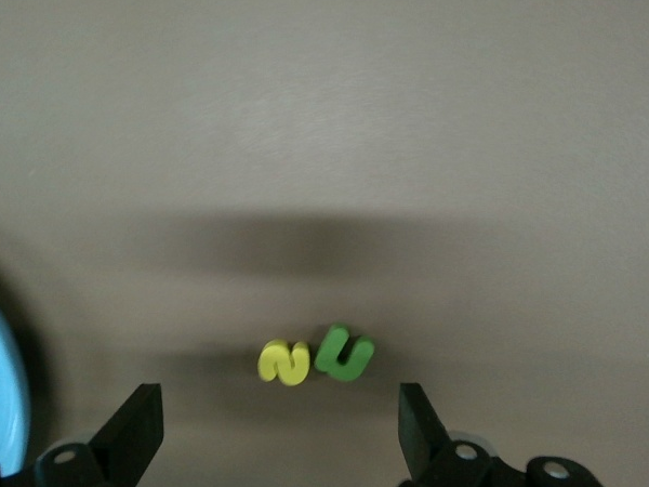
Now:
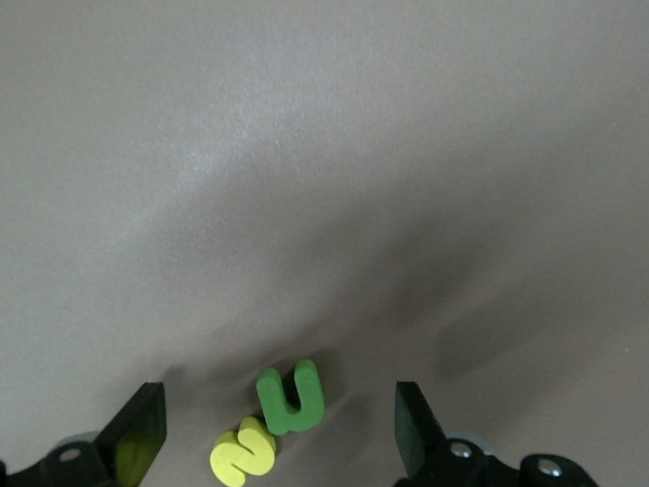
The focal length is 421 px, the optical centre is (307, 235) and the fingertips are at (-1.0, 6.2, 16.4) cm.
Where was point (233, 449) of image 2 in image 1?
[282, 355]
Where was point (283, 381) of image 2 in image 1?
[347, 339]
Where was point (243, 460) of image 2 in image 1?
[284, 367]
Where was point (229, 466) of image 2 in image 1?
[272, 364]
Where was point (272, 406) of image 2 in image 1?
[331, 349]
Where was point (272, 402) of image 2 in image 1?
[334, 346]
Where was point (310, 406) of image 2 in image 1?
[353, 367]
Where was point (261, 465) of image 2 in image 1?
[292, 378]
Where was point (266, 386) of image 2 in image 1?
[336, 334]
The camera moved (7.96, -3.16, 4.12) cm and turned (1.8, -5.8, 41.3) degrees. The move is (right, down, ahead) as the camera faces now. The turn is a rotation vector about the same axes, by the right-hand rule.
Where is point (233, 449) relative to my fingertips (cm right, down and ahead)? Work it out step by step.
In image 1: (282, 355)
Lens distortion: small
With the camera's turn undone = (282, 355) rotated by (-1.8, 5.8, -41.3) degrees = (413, 341)
Disparity in x = 413 − 233 = 180 px
Pixels from centre = 413 − 307 = 106 px
Depth = (focal length × move right − pixels from centre × move ahead) ÷ disparity = (421 × 7.96 − 106 × 4.12) ÷ 180 = (3351.16 − 436.72) ÷ 180 = 2914.44 ÷ 180 = 16.2 cm
Right of the camera = (x − centre x) × depth ÷ focal length = (233 − 307) × 16.2 ÷ 421 = -2.8 cm
Down from the camera = (y − centre y) × depth ÷ focal length = (449 − 235) × 16.2 ÷ 421 = 8.2 cm
From the fingertips = (right, down, depth) − fingertips = (-2.8, 8.2, 16.2) − (-1.0, 6.2, 16.4) = (-1.8, 2.0, -0.2) cm
Between the fingers? no
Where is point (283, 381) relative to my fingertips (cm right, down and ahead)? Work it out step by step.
In image 1: (347, 339)
Lens distortion: small
With the camera's turn undone = (347, 339) rotated by (-1.8, 5.8, -41.3) degrees = (453, 286)
Disparity in x = 453 − 283 = 170 px
Pixels from centre = 453 − 307 = 146 px
Depth = (focal length × move right − pixels from centre × move ahead) ÷ disparity = (421 × 7.96 − 146 × 4.12) ÷ 170 = (3351.16 − 601.52) ÷ 170 = 2749.64 ÷ 170 = 16.2 cm
Right of the camera = (x − centre x) × depth ÷ focal length = (283 − 307) × 16.2 ÷ 421 = -0.9 cm
Down from the camera = (y − centre y) × depth ÷ focal length = (381 − 235) × 16.2 ÷ 421 = 5.6 cm
From the fingertips = (right, down, depth) − fingertips = (-0.9, 5.6, 16.2) − (-1.0, 6.2, 16.4) = (0.1, -0.6, -0.2) cm
Between the fingers? yes
